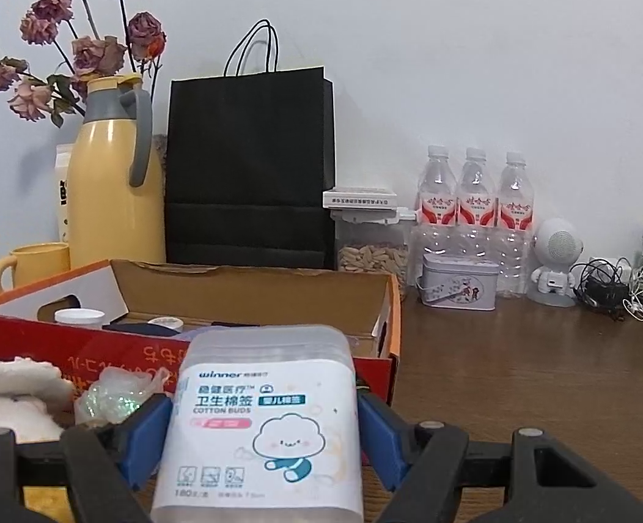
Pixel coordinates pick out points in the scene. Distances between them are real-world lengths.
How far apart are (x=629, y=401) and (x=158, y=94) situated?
2.726 ft

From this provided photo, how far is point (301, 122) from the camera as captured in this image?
24.33 inches

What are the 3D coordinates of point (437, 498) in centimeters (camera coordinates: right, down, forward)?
(2.0, 3.8, 6.6)

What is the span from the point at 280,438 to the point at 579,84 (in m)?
0.79

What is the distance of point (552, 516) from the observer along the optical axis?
0.183 feet

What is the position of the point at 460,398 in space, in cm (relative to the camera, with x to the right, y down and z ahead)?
(11.4, 10.7, 34.2)

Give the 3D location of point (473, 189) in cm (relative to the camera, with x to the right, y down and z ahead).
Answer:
(23.9, -11.4, 68.1)

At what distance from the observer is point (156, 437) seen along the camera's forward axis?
0.357 ft

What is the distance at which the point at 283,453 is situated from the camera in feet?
0.34

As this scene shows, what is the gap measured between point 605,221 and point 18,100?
97.2cm

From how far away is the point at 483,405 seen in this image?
32.8 cm

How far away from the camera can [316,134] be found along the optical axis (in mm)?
614

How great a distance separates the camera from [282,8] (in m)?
0.70

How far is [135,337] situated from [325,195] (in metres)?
0.38

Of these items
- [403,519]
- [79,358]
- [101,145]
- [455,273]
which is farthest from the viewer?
[455,273]

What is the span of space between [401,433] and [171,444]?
2.31 inches

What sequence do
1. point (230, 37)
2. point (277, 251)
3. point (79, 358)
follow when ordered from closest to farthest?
point (79, 358)
point (277, 251)
point (230, 37)

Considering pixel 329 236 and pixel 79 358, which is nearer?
pixel 79 358

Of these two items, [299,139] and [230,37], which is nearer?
[299,139]

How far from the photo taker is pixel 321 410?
4.63 inches

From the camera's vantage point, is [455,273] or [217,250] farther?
[217,250]

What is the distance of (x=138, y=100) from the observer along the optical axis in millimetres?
503

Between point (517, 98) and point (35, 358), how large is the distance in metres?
0.74
